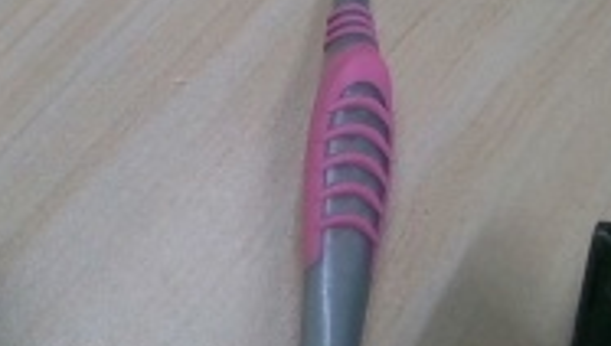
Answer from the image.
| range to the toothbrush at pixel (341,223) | 10.0 cm. |
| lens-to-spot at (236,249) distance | 10.8 cm. |
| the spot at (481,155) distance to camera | 12.4 cm. |
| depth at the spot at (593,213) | 12.2 cm. |
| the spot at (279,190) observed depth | 11.4 cm. |
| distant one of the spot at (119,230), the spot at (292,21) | The spot at (292,21). |
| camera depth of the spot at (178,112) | 11.9 cm. |
